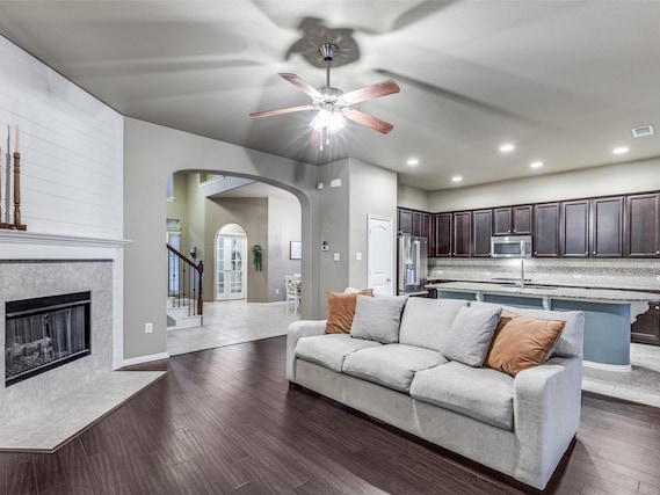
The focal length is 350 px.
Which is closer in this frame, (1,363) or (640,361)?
(1,363)

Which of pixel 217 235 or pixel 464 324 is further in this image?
pixel 217 235

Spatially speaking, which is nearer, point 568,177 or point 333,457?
point 333,457

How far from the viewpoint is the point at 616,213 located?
5806mm

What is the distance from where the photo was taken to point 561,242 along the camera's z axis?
6.37 meters

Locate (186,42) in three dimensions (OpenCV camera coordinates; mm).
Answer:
(-1118, -1598, 2754)

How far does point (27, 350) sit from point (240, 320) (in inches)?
173

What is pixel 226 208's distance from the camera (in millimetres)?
10044

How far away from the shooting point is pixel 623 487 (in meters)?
2.00

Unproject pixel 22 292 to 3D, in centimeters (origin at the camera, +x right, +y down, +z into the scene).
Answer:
(-253, 37, 293)

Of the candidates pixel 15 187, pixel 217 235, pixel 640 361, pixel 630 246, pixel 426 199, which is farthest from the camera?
pixel 217 235

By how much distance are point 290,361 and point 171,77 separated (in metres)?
2.94

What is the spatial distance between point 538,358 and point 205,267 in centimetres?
925

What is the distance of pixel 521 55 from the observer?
9.28ft

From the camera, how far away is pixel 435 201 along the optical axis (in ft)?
27.9

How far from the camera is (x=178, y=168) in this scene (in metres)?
4.68

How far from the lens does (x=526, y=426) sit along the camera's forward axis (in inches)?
76.9

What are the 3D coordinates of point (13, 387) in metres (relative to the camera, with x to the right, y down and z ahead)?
(-2.47, 1.10, 2.78)

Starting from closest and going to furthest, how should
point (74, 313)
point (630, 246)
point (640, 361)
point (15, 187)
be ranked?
point (15, 187) < point (74, 313) < point (640, 361) < point (630, 246)

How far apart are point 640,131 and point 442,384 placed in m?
4.53

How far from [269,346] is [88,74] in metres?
3.84

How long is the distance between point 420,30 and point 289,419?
3.14 m

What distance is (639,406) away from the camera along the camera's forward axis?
10.1ft
